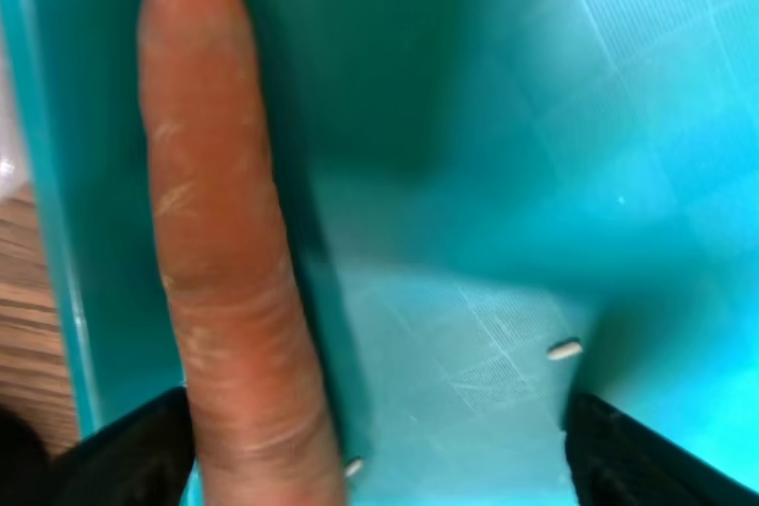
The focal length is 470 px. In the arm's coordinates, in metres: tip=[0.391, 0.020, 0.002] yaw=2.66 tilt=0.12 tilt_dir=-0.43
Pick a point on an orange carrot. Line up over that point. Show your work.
Orange carrot: at (259, 406)
Going straight down, the gripper lands at: (384, 386)
Gap right in the picture ≈ -0.018 m
Gap up in the picture ≈ 0.015 m (as if seen from straight overhead; perspective puts the point's pixel below the landing spot)
Picture right, in the arm's axes = (cos(yaw), sin(yaw)) = (cos(2.66), sin(2.66)) = (-0.886, 0.463)
Picture up, in the arm's axes = (-sin(yaw), cos(yaw)) = (-0.463, -0.886)
Move = gap right × picture right + gap up × picture up = -0.018 × (-0.886, 0.463) + 0.015 × (-0.463, -0.886) = (0.009, -0.022) m
Target = tip + move = (0.391, 0.020) + (0.009, -0.022) = (0.400, -0.002) m
Length of the move = √(0.009² + (-0.022)²) = 0.024 m
Lined up before the move (within 0.02 m)? 0.024 ≥ 0.02, so no
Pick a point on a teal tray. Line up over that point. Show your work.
Teal tray: at (561, 145)
Going straight down, the gripper lands at: (384, 386)
Gap right in the picture ≈ 0.028 m
Gap up in the picture ≈ 0.054 m
Picture right, in the arm's axes = (cos(yaw), sin(yaw)) = (cos(2.66), sin(2.66)) = (-0.886, 0.463)
Picture up, in the arm's axes = (-sin(yaw), cos(yaw)) = (-0.463, -0.886)
Move = gap right × picture right + gap up × picture up = 0.028 × (-0.886, 0.463) + 0.054 × (-0.463, -0.886) = (-0.050, -0.035) m
Target = tip + move = (0.391, 0.020) + (-0.050, -0.035) = (0.341, -0.015) m
Length of the move = √((-0.050)² + (-0.035)²) = 0.061 m
Lined up before the move (within 0.02 m)? 0.061 ≥ 0.02, so no
